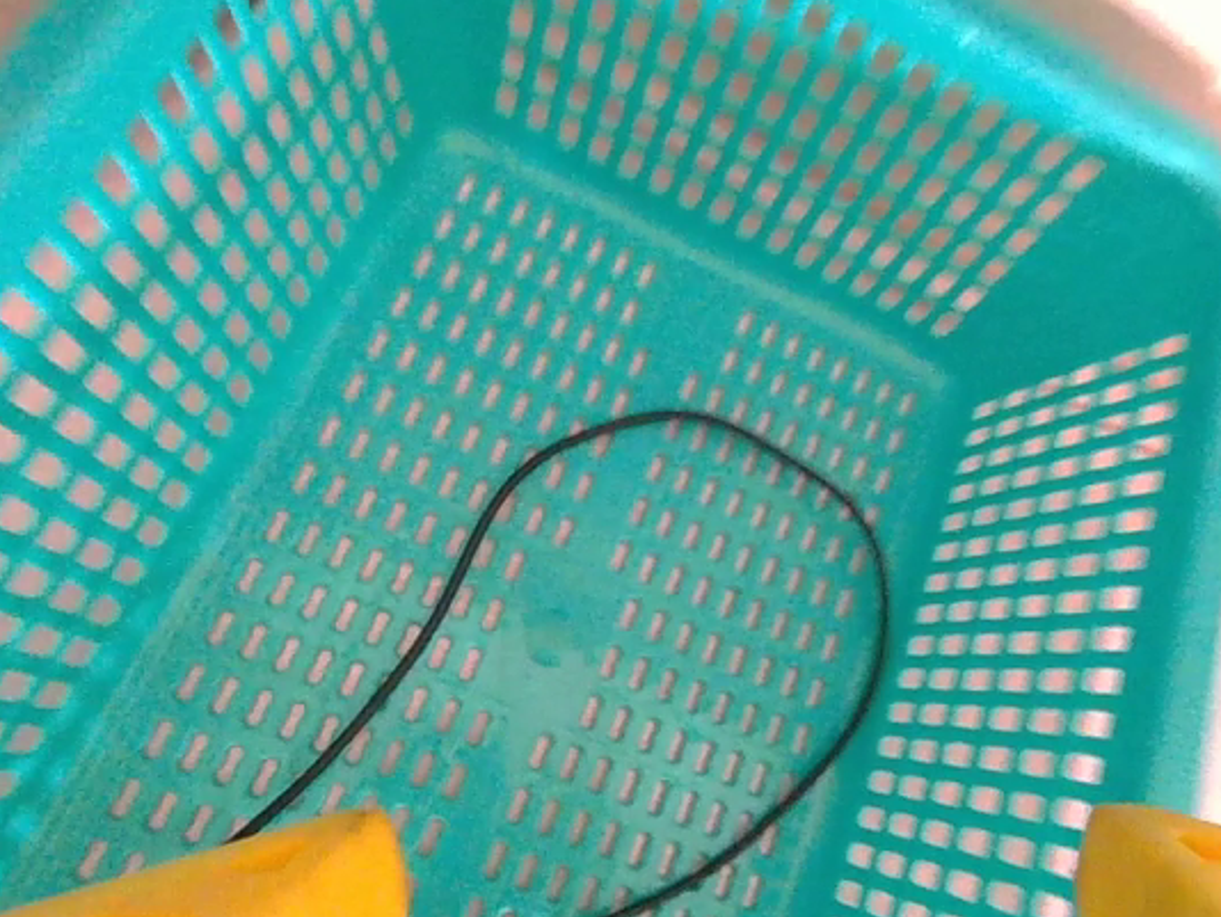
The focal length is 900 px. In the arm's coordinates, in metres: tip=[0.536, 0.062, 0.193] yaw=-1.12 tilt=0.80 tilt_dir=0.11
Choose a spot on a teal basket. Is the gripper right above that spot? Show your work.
Teal basket: pixel (1091, 568)
Spot straight below the gripper: (545, 815)
Offset right in the picture ≈ 0.124 m
Offset up in the picture ≈ 0.060 m
Picture right, in the arm's axes = (cos(yaw), sin(yaw)) = (cos(-1.12), sin(-1.12)) = (0.436, -0.900)
Picture up, in the arm's axes = (-sin(yaw), cos(yaw)) = (0.900, 0.436)
Move = offset right · picture right + offset up · picture up = 0.124 · (0.436, -0.900) + 0.060 · (0.900, 0.436) = (0.108, -0.085) m
Target = tip + move = (0.536, 0.062) + (0.108, -0.085) = (0.644, -0.023) m
Distance to move = √(0.108² + (-0.085)²) = 0.137 m
Lined up (within 0.02 m)? 0.137 ≥ 0.02, so no
